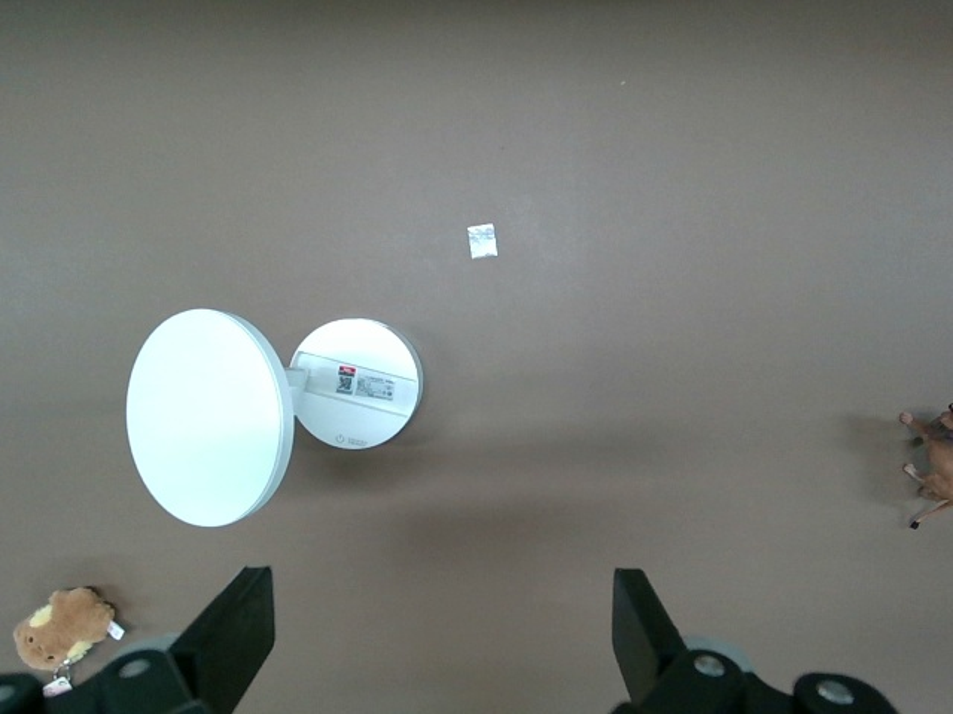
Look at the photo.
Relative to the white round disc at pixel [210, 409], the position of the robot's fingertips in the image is lower.
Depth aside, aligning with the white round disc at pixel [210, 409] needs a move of 0.136 metres to the left and 0.024 metres up.
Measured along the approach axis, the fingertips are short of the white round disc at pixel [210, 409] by 0.148 metres.
